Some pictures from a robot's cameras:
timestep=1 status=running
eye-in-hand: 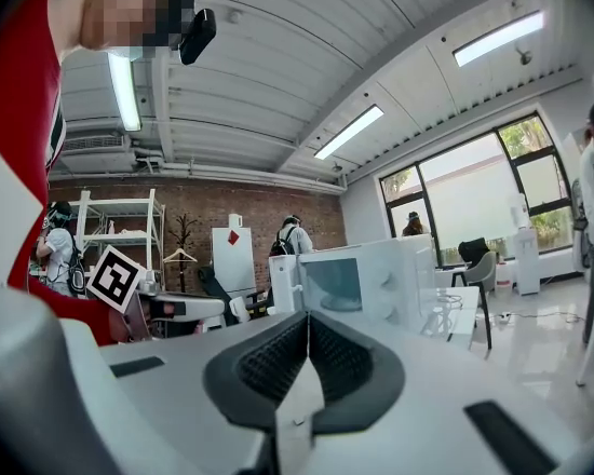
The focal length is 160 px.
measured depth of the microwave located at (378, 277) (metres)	0.32
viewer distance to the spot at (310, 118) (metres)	1.96
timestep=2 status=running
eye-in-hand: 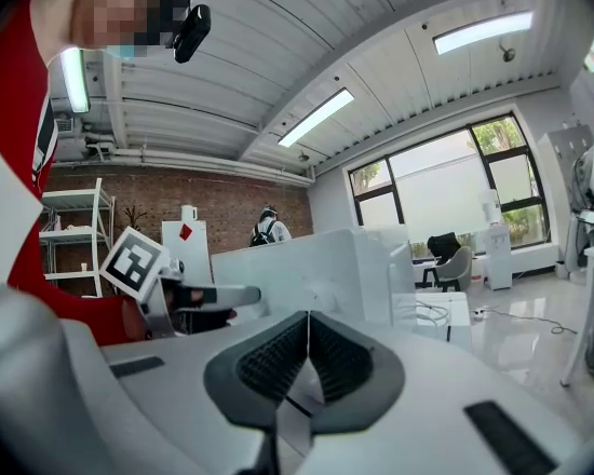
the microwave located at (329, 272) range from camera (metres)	0.15
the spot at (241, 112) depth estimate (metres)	1.81
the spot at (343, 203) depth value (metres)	3.27
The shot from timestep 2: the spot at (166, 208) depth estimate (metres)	2.06
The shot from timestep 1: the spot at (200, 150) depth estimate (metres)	2.29
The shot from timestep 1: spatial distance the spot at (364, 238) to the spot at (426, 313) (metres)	3.38
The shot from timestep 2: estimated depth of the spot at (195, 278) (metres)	1.73
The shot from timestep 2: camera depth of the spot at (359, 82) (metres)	1.44
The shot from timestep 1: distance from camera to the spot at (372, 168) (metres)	3.13
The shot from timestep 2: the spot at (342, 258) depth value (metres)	0.14
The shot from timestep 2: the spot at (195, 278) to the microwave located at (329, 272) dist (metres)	2.05
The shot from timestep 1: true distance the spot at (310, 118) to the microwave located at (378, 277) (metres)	2.41
